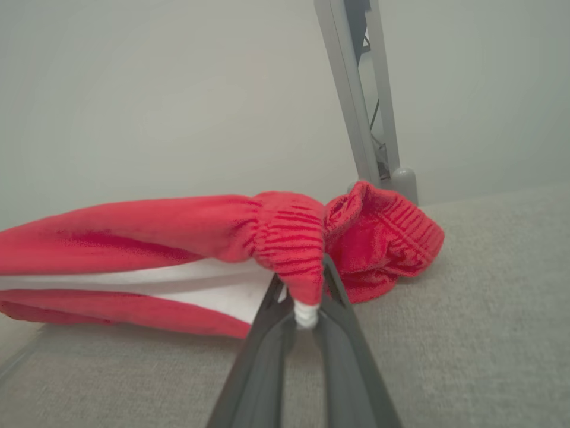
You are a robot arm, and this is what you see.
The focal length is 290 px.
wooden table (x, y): Not in frame.
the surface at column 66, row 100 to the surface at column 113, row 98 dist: 0.09m.
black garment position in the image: Can't see any black garment.
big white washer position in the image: No big white washer in view.
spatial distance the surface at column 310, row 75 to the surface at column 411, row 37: 0.14m.
